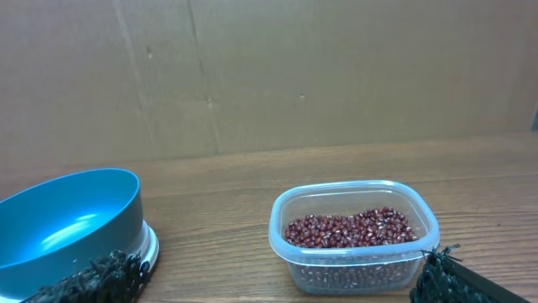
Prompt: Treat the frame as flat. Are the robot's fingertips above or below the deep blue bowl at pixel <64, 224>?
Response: Below.

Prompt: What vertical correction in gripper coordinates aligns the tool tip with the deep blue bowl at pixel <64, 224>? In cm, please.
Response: Down by 15 centimeters.

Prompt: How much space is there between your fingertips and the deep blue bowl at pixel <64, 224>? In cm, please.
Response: Approximately 39 centimeters.

